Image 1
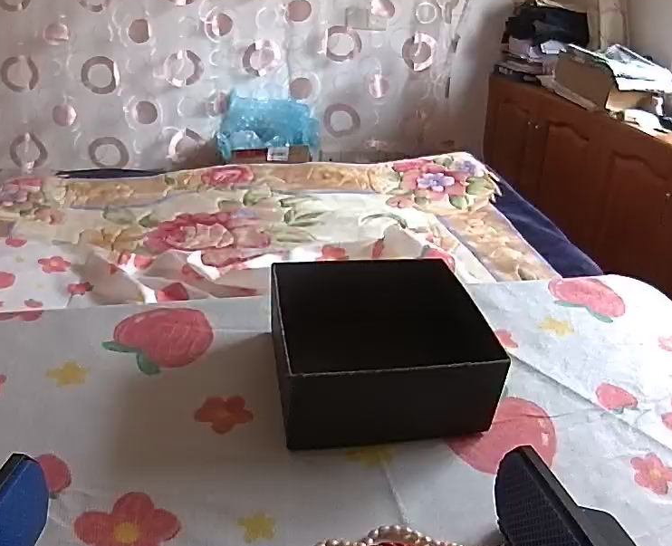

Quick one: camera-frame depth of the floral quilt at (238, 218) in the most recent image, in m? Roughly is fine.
~1.3 m
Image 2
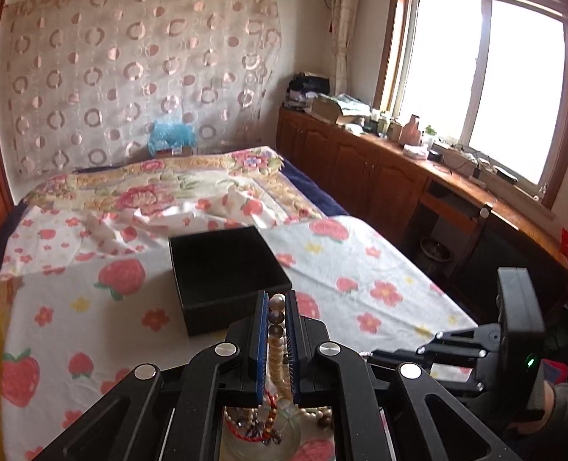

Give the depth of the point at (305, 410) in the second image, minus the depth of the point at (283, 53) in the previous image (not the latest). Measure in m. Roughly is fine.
-1.8 m
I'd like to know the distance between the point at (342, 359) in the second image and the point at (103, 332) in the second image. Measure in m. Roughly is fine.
~0.3 m
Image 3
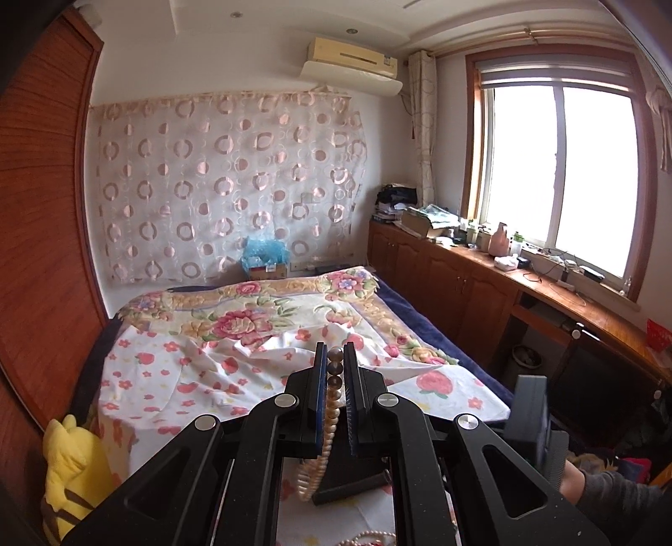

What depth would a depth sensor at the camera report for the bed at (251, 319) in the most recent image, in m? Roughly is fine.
~1.1 m
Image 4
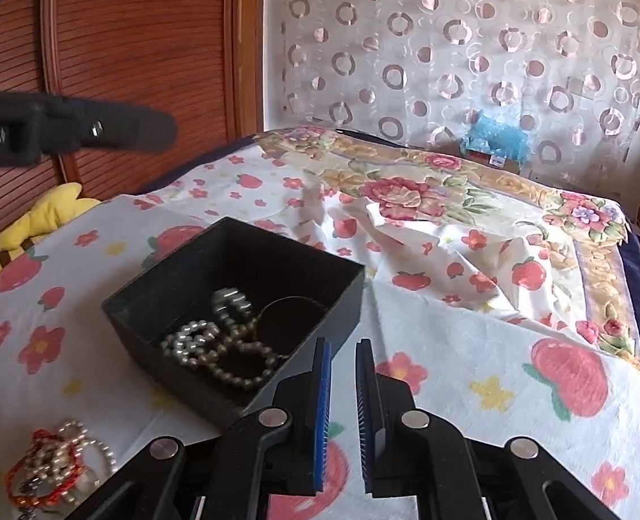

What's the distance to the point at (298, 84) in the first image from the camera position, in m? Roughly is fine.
~2.1 m
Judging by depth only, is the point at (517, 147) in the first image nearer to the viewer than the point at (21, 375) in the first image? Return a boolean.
false
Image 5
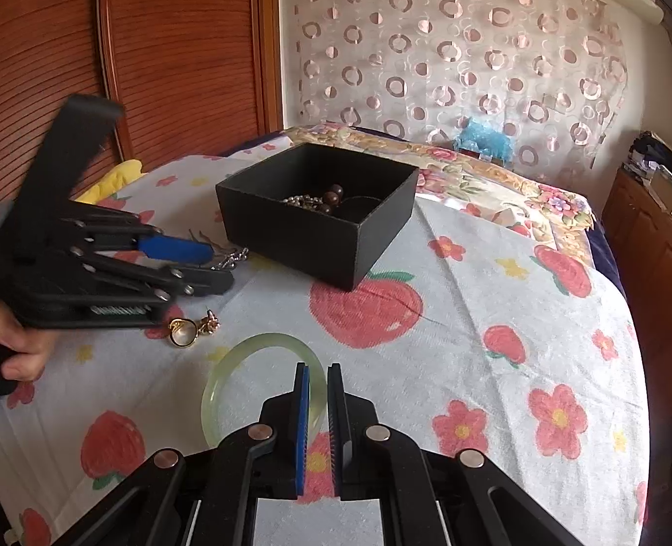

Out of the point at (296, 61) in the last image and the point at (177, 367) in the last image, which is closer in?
the point at (177, 367) in the last image
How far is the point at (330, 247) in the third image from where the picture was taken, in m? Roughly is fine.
~2.2 m
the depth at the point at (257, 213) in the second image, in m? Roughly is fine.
~0.9 m
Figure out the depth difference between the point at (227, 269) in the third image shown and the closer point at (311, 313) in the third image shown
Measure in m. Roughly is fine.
~0.8 m
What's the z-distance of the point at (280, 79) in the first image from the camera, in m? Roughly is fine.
~2.1 m
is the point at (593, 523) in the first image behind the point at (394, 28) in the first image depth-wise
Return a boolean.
false
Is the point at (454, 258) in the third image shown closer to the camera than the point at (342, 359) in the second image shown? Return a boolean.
false
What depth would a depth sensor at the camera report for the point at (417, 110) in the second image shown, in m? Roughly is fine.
~1.6 m
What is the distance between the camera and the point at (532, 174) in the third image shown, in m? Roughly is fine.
~1.3 m
